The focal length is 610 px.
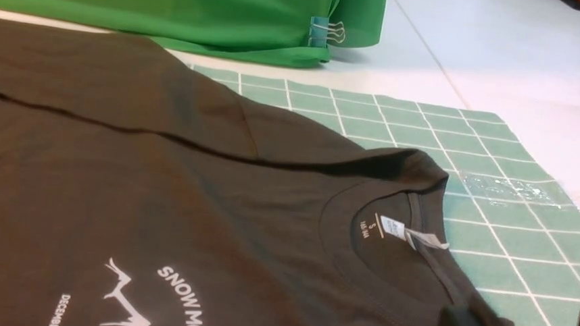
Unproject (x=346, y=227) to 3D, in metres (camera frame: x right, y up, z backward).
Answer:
(0.040, -0.045, -0.431)

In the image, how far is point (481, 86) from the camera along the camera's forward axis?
0.748 meters

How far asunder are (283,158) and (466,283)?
0.571 feet

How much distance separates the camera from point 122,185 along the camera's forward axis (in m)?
0.420

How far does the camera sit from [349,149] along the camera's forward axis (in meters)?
0.521

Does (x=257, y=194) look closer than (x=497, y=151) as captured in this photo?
Yes

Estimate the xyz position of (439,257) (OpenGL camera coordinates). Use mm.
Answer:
(102, -65, -417)

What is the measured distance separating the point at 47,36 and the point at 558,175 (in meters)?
0.505

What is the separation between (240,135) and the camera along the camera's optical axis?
1.690 ft

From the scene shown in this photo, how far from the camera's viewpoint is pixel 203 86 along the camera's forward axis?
0.571m

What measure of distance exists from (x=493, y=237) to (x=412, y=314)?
0.131 meters

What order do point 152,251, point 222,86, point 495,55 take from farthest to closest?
point 495,55, point 222,86, point 152,251

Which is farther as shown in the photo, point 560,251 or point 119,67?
point 119,67

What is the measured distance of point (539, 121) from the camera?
0.687m

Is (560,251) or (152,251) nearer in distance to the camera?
(152,251)

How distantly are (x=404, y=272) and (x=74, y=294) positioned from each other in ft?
0.665

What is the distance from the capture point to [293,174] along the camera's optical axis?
480mm

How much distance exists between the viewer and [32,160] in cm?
42.5

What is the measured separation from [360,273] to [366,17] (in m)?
0.349

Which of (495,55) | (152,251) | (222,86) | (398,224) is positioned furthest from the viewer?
(495,55)

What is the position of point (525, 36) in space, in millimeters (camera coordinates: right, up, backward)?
(379, 204, -993)

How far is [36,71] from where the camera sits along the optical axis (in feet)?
1.774

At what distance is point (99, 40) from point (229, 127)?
0.595ft
